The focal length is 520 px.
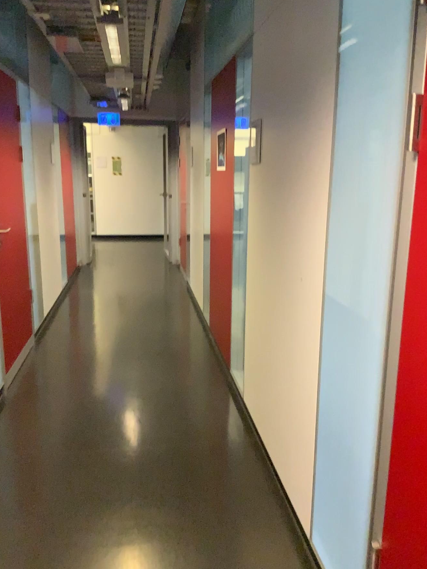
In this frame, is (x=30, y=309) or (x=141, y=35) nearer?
(x=141, y=35)

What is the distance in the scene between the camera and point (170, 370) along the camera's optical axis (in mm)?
3787

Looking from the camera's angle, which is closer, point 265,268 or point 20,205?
point 265,268

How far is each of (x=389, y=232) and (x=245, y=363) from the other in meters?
1.95

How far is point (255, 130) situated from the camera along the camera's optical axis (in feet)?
8.81

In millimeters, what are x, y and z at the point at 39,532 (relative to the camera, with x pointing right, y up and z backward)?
(-695, -994, -2083)

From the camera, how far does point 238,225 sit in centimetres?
357

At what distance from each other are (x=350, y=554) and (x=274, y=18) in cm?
211

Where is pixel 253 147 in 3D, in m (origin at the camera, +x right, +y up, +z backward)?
(0.21, 0.72, -2.73)

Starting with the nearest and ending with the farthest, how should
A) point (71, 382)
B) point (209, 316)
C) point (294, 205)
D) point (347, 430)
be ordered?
point (347, 430)
point (294, 205)
point (71, 382)
point (209, 316)

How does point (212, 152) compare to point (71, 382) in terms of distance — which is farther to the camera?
point (212, 152)

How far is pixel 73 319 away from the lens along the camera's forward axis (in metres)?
4.90

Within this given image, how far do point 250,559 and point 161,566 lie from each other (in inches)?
13.3

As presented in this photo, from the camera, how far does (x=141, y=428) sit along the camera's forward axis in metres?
2.92

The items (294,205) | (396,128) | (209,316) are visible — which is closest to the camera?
(396,128)

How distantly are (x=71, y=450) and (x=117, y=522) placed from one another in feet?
2.11

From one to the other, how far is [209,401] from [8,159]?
2041mm

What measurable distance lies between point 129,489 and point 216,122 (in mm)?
2485

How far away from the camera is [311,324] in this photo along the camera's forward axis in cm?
195

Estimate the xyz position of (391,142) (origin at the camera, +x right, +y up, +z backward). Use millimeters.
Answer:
(437, 349, -1266)

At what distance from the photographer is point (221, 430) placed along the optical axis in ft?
9.51

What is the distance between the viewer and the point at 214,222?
3843 millimetres

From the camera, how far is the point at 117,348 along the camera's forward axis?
4.20m
